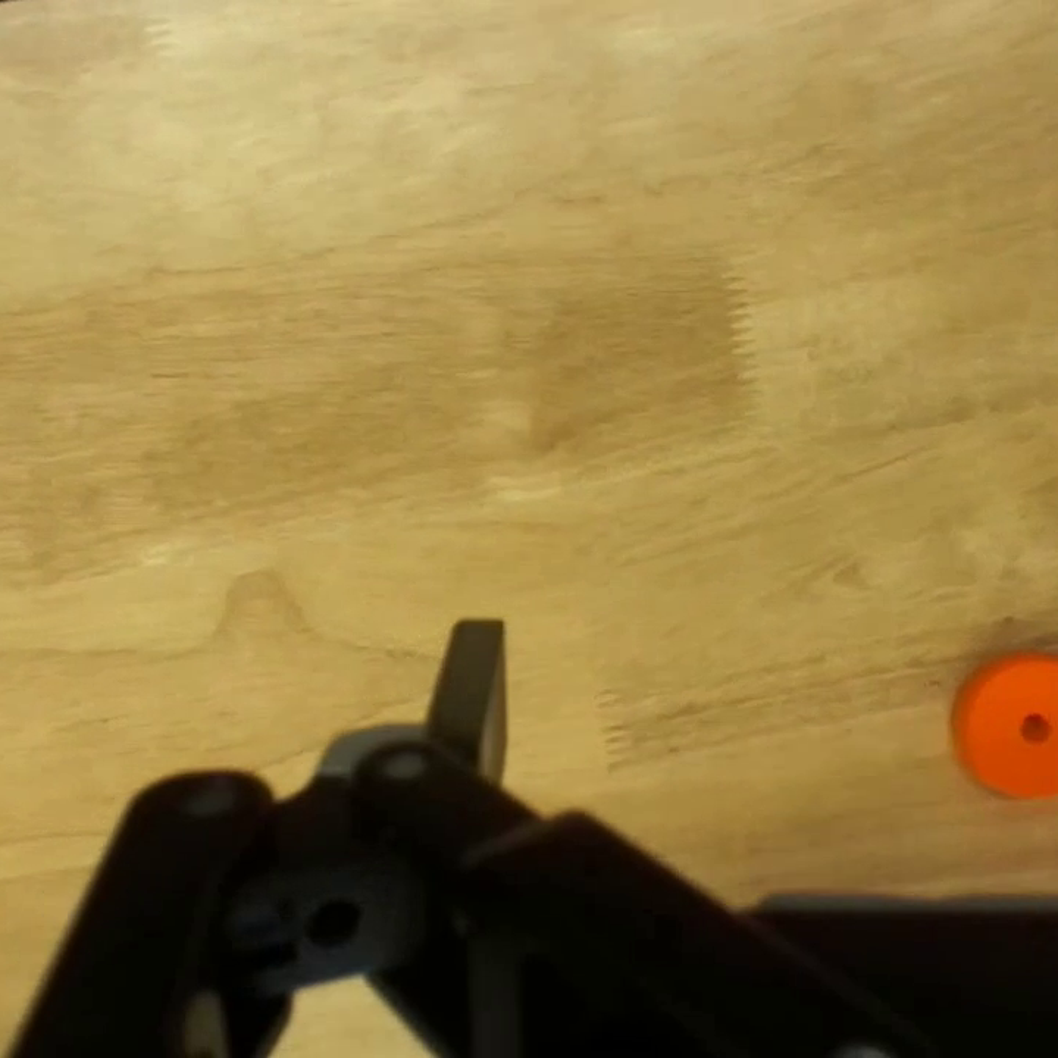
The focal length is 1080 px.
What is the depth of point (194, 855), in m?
0.098
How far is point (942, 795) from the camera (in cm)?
28.4
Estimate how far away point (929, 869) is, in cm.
28.6
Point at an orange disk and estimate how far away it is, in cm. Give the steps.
Position in the image: (1019, 700)
Edge pixels: (1014, 654), (1022, 796)
Span in pixels = √((1022 - 1014)² + (796 - 654)²) = 142 px
Actual span ≈ 3.7 cm
Distance from the camera = focal length · actual span / span in pixels = 1080 · 3.7 / 142 = 28.1 cm
